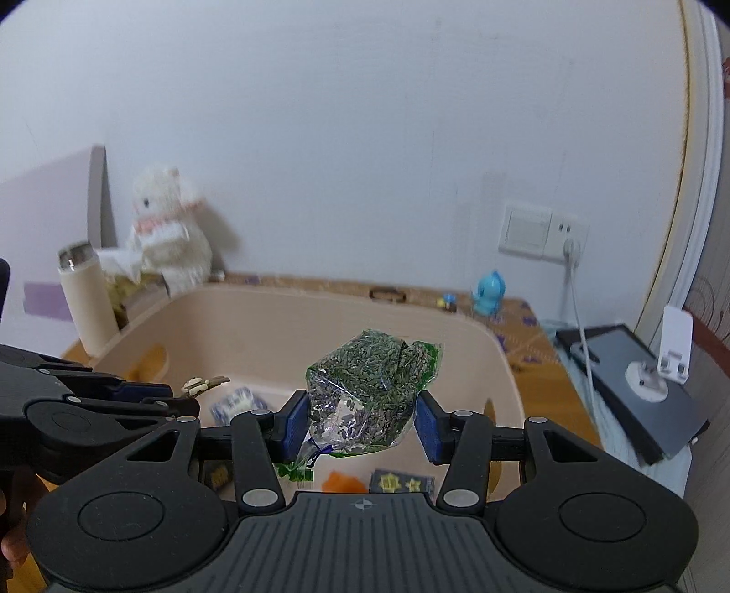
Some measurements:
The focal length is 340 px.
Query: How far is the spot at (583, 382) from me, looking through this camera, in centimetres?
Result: 47.5 centimetres
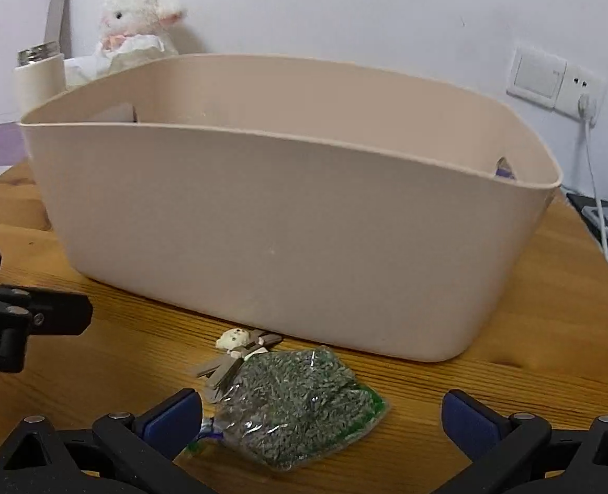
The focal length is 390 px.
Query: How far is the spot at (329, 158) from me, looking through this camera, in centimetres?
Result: 13.4 centimetres
